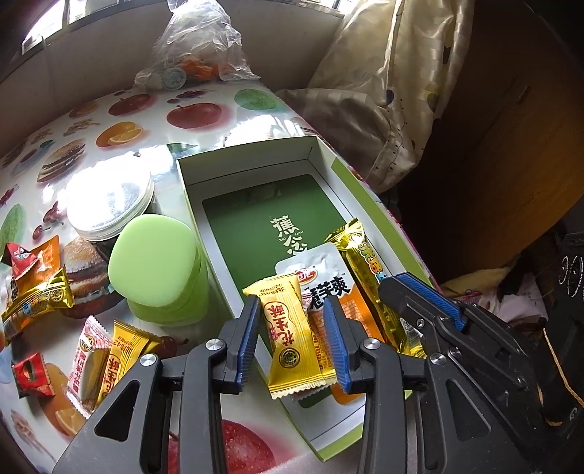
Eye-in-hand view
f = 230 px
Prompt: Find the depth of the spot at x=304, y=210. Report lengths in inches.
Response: 8.3 in or so.

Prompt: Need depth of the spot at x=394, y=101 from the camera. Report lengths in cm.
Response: That's 40.8 cm.

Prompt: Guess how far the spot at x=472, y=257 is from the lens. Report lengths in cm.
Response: Roughly 66.2 cm from the viewpoint.

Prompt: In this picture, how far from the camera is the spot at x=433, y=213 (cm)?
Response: 77.4 cm, roughly.

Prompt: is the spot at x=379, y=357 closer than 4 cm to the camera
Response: No

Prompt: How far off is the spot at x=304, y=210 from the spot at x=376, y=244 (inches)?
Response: It's about 3.0 in.

